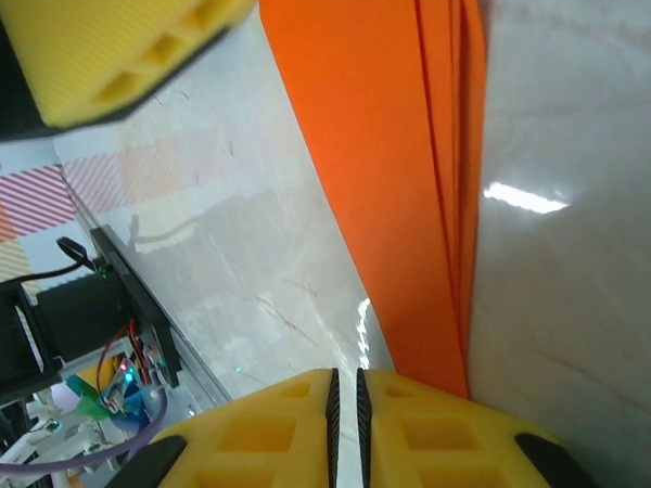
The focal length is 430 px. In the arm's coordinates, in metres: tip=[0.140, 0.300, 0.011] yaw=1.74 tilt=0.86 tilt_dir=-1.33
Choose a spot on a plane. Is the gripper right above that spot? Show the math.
Plane: pixel (381, 130)
Where the gripper would land: (374, 371)
Offset right in the picture ≈ 0.002 m
Offset up in the picture ≈ 0.057 m
Picture right, in the arm's axes = (cos(yaw), sin(yaw)) = (cos(1.74), sin(1.74)) = (-0.168, 0.986)
Picture up, in the arm's axes = (-sin(yaw), cos(yaw)) = (-0.986, -0.168)
Move = offset right × picture right + offset up × picture up = 0.002 × (-0.168, 0.986) + 0.057 × (-0.986, -0.168) = (-0.057, -0.008) m
New position = tip + move = (0.140, 0.300) + (-0.057, -0.008) = (0.083, 0.292) m
Distance to move = √((-0.057)² + (-0.008)²) = 0.058 m
Lined up (within 0.02 m)? 0.058 ≥ 0.02, so no
